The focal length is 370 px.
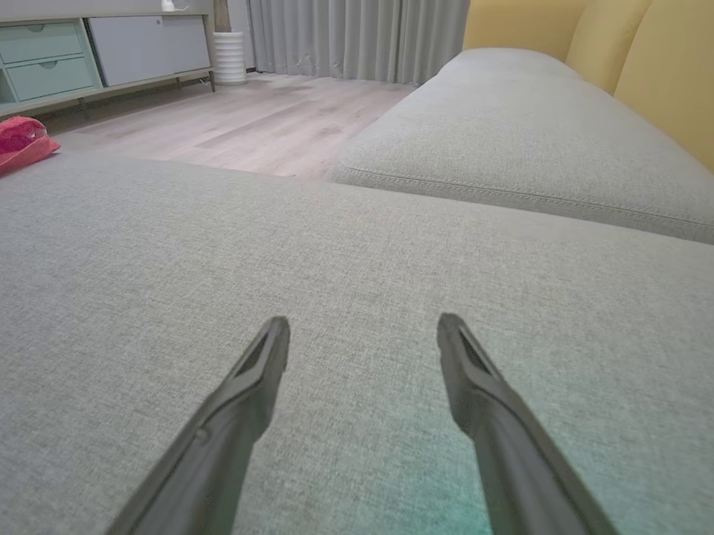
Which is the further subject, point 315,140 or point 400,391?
point 315,140

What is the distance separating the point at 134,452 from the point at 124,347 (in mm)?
51

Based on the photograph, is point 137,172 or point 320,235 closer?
point 320,235

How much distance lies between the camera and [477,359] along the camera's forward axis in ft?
0.284

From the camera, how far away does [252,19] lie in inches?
141.90

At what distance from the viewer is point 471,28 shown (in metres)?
2.390

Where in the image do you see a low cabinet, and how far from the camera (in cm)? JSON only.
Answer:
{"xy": [44, 52], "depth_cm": 170.2}

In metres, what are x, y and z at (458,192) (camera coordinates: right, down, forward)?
(0.127, -0.094, 0.469)

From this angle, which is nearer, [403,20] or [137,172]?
[137,172]

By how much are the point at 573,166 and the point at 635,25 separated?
1133mm

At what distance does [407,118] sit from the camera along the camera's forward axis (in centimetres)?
63.0

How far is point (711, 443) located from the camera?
119mm

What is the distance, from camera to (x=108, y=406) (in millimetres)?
126

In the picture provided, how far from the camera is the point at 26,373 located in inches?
5.40

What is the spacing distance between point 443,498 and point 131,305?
15.6 cm

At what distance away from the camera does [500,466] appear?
0.063 metres

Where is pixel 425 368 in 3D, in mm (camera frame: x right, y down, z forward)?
(27, 40, 142)

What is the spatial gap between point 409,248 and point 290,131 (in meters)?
1.909
